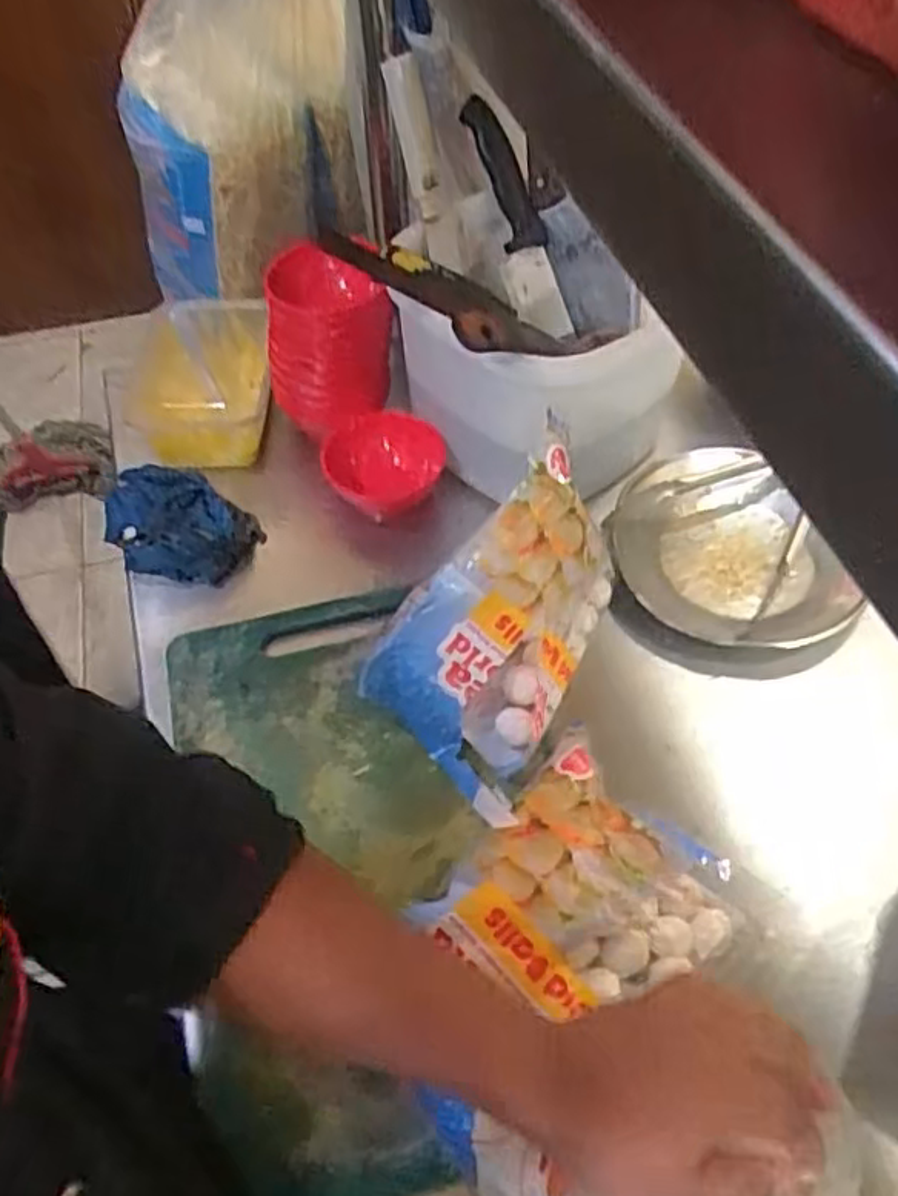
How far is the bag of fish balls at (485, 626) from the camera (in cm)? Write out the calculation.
Endpoints: (562, 433), (424, 751)
Real size ~ 23.9 cm
Size in the image = sqrt((562 - 424)**2 + (751 - 433)**2) = 347 px
Focal length ~ 900 px
Distance from the camera = focal length * real size / size in the image = 900 * 23.9 / 347 = 62.0 cm
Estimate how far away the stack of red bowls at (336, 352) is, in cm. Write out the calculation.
Endpoints: (305, 241), (318, 439)
Real size ~ 16.9 cm
Size in the image = sqrt((318 - 305)**2 + (439 - 241)**2) = 198 px
Distance from the camera = focal length * real size / size in the image = 900 * 16.9 / 198 = 76.8 cm
